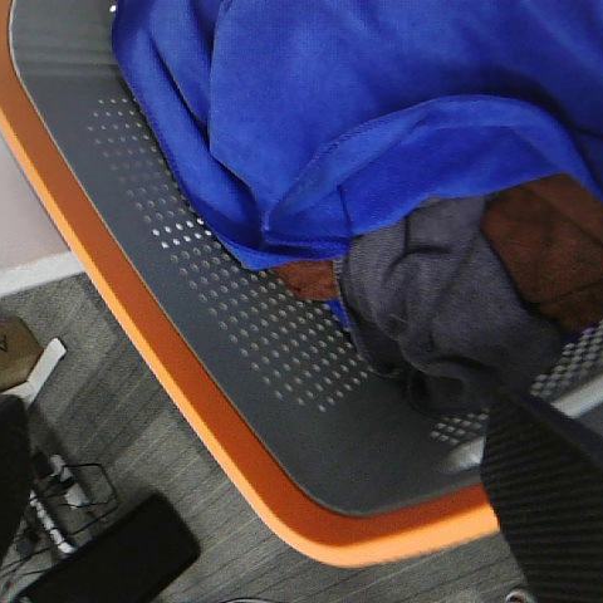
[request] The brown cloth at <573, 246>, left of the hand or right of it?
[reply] right
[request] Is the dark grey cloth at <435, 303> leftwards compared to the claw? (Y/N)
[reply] N.
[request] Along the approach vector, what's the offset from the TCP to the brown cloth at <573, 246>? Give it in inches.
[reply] The brown cloth at <573, 246>: 8.1 inches.
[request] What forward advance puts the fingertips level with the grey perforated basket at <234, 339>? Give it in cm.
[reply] 22.7 centimeters more.
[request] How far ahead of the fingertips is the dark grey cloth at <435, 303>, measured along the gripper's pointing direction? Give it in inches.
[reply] Close to 8.8 inches.
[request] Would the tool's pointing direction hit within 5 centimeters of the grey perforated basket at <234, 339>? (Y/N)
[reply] N.
